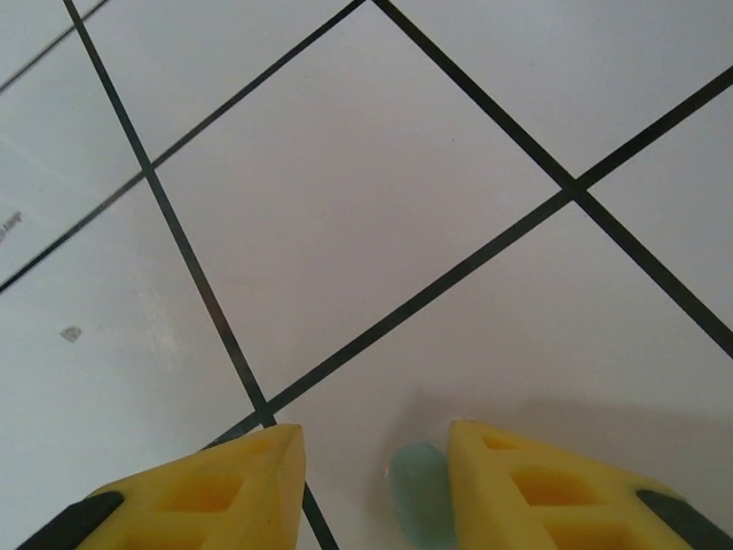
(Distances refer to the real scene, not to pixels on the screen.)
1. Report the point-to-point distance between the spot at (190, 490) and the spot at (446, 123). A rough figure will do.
11 centimetres
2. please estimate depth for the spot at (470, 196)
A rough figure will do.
12 centimetres
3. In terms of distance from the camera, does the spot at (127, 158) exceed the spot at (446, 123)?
yes
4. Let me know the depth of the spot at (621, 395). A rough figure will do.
10 centimetres
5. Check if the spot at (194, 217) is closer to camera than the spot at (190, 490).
no
